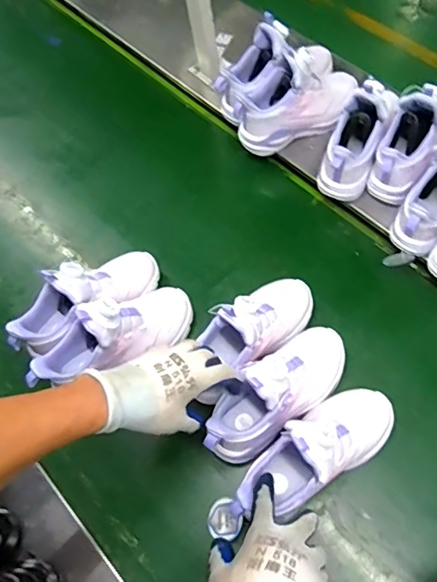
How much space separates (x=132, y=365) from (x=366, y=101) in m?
0.492

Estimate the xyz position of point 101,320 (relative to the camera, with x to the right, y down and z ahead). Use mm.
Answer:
(-140, 37, 606)

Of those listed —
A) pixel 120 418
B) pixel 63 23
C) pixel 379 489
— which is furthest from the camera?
pixel 63 23

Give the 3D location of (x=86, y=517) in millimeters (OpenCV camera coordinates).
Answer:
(-161, 279, 603)

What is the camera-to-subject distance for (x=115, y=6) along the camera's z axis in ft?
3.480

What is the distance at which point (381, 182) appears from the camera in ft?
2.392

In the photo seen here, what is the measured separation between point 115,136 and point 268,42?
0.326 meters

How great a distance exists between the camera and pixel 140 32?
1041 millimetres

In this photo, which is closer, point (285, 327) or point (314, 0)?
point (285, 327)

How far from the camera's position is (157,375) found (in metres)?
0.501

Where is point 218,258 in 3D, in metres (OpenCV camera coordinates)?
(0.002, -0.050, 0.783)

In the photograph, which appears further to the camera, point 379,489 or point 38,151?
point 38,151

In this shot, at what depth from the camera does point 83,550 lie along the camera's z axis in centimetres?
79.3

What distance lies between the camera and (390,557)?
21.57 inches

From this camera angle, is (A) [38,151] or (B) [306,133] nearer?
(B) [306,133]

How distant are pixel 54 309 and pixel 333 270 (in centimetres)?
41.0

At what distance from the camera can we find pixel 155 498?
2.030ft

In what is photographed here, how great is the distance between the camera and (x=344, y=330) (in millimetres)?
671

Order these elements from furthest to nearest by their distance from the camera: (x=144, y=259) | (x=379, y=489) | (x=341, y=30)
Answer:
(x=341, y=30) > (x=144, y=259) > (x=379, y=489)

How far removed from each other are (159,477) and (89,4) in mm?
966

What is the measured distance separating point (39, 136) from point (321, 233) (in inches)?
22.27

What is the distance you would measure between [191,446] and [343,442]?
21.0cm

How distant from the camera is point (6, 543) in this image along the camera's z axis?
560 mm
